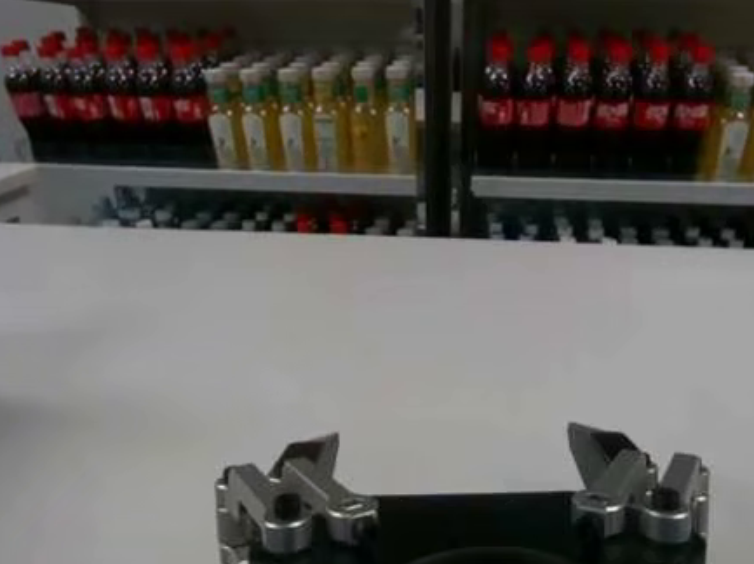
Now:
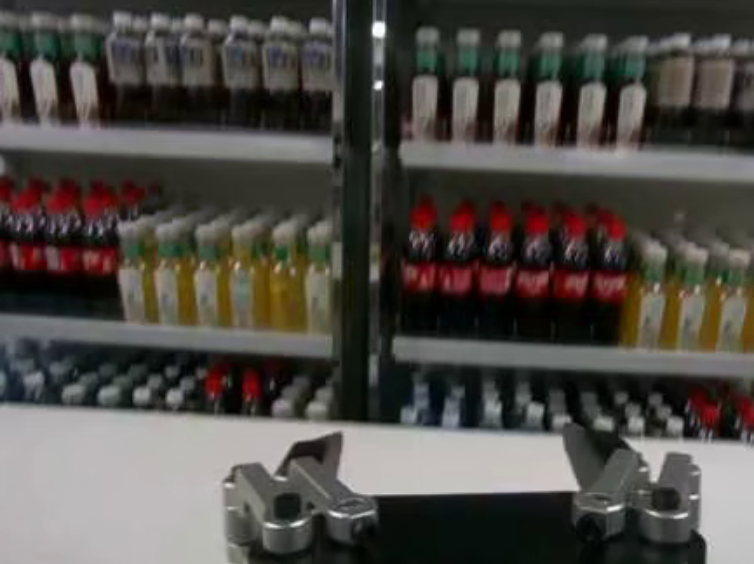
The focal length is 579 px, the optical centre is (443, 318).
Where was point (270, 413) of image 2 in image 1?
hidden
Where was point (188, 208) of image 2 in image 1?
[264, 53]
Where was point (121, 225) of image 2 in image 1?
[205, 71]
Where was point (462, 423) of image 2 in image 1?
hidden
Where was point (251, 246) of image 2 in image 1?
[331, 87]
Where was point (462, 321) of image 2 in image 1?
[539, 156]
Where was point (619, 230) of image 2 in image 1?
[704, 56]
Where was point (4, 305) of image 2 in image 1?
[109, 156]
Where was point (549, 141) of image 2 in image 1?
out of view
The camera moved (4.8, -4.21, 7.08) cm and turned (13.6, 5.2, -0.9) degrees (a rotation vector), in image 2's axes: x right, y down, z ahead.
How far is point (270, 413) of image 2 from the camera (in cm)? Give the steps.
Match in image 1: hidden, so can't triangulate
Depth ≈ 116.4 cm
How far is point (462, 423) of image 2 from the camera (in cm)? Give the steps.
Match in image 1: hidden, so can't triangulate
Depth ≈ 115.1 cm
